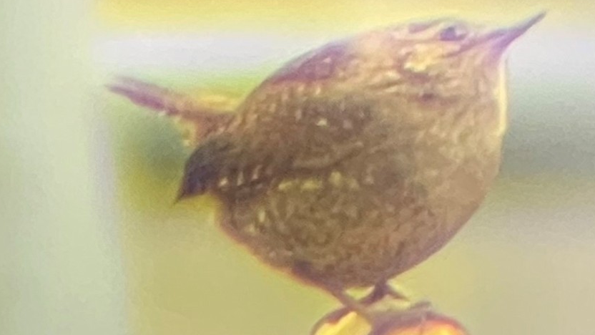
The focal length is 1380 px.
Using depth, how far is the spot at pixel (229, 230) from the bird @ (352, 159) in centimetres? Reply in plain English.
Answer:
roughly 2.7cm
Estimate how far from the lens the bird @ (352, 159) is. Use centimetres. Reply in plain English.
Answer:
Close to 26.4cm.
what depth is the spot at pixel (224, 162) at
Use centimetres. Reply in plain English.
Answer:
Depth: 26.6cm.
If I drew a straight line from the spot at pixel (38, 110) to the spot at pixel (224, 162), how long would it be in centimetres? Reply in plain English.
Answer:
That's roughly 3.7cm.
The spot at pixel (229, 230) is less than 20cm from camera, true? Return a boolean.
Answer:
False
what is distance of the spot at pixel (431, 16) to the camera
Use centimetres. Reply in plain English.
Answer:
About 26.8cm.
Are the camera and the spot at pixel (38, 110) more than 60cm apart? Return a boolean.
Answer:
False
